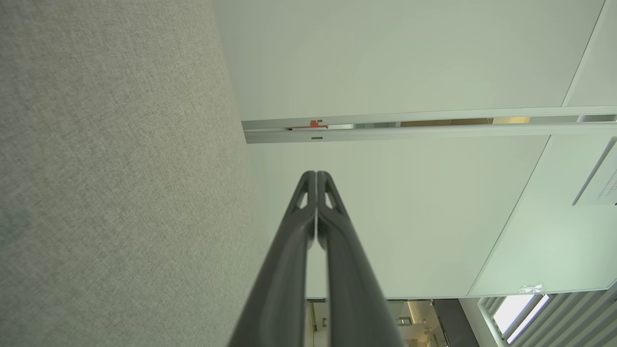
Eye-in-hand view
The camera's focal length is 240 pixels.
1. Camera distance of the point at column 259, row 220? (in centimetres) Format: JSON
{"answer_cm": 47.7}
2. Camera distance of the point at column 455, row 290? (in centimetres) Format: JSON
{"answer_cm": 110.4}
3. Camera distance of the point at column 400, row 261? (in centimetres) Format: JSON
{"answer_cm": 103.5}
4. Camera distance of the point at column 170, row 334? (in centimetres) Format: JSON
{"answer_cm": 20.8}
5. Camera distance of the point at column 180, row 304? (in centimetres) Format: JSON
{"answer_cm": 22.4}
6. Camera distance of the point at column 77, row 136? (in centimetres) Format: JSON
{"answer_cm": 13.6}
